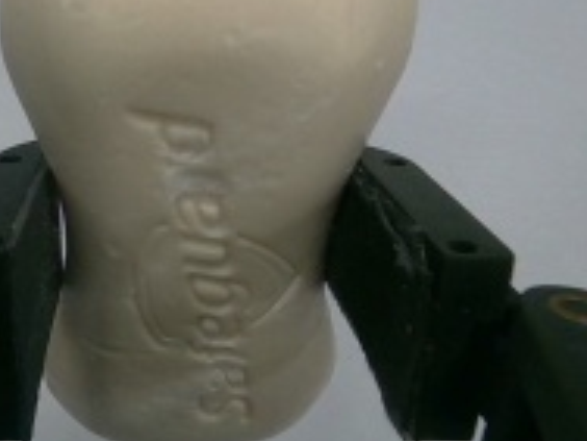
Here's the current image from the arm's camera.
Operator: Which one is deeper in the image, point (226, 361) or point (551, 351)? Reply in plain English.
Robot: Point (226, 361) is more distant.
Operator: Point (498, 229) or point (29, 233): which one is nearer the camera? Reply in plain English.
Robot: Closer: point (29, 233)
Operator: What's the z-distance of point (82, 76) from the camera? A rough figure will do. Reply in plain English.
Robot: Point (82, 76) sits about 8 centimetres away.
Operator: Is point (204, 70) less than 5.9 centimetres out from the lens?
Robot: No
Operator: I'm wondering how far point (498, 229) is from point (204, 70). A rough figure will do. Reply in plain English.
Robot: Somewhere around 17 centimetres.
Operator: So how far is point (29, 233) from point (466, 398)? A rough figure will do. Reply in plain English.
Robot: Close to 6 centimetres.
Operator: How far away does point (466, 398) sit from the point where this was shot? A rough figure will do. Reply in plain English.
Robot: I'd say 9 centimetres.
